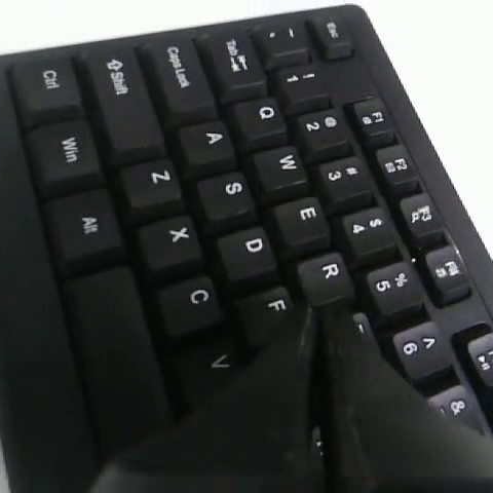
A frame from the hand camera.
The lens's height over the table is 0.157m.
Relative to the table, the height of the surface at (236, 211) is 0.020m.
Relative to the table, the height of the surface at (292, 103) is 0.020m.
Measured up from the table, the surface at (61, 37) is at 0.000m.
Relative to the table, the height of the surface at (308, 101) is 0.020m.
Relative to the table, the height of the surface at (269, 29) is 0.019m.
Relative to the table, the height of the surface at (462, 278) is 0.022m.
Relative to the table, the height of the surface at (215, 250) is 0.019m.
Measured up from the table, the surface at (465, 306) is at 0.019m.
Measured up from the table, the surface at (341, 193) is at 0.021m.
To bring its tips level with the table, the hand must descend 0.037m.
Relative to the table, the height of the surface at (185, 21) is 0.000m.
